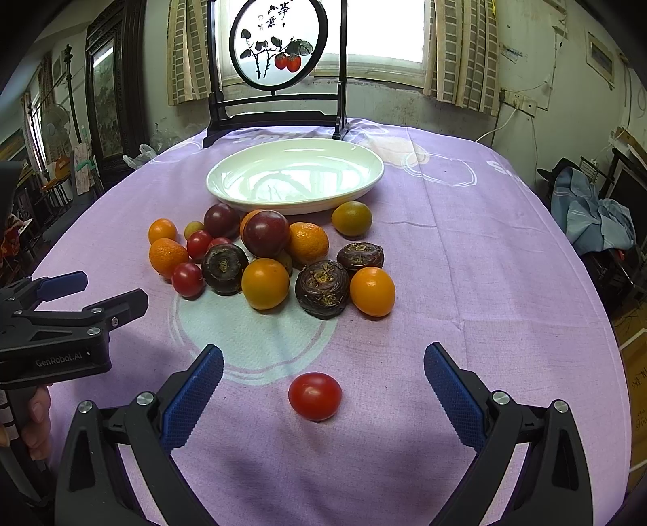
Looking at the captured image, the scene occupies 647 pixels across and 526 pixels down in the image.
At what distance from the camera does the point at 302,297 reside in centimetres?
18.7

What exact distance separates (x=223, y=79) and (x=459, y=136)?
121.4 centimetres

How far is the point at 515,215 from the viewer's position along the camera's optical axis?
1.001ft

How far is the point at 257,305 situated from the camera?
183 millimetres

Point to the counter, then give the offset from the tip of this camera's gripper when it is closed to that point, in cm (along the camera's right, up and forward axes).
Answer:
(464, 251), offset (15.5, 6.3, 11.8)

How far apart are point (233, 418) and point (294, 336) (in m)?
0.075

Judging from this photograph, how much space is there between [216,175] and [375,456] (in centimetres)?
38.5

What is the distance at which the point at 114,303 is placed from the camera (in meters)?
0.106

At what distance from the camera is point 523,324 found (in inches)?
6.94

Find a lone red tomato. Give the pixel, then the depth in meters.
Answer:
(314, 396), 0.127 meters

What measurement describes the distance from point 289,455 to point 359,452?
4.2 centimetres

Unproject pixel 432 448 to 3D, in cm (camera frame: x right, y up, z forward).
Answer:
(6.8, -10.9, 11.9)

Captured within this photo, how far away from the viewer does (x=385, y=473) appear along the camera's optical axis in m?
0.111

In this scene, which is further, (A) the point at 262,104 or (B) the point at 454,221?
(A) the point at 262,104

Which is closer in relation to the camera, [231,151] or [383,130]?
[231,151]

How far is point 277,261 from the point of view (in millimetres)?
189

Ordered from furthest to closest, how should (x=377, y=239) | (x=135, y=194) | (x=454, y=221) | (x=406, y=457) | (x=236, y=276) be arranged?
(x=135, y=194), (x=454, y=221), (x=377, y=239), (x=236, y=276), (x=406, y=457)

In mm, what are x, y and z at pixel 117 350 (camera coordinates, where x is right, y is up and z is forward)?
(-187, -68, 158)

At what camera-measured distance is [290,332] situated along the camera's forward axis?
0.184 m
